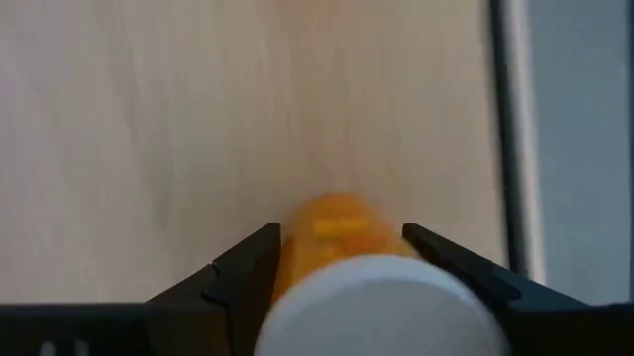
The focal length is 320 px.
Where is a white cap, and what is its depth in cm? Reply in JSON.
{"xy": [377, 306], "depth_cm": 5.9}
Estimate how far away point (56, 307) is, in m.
0.03
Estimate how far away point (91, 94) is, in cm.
10.5
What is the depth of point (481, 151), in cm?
12.1
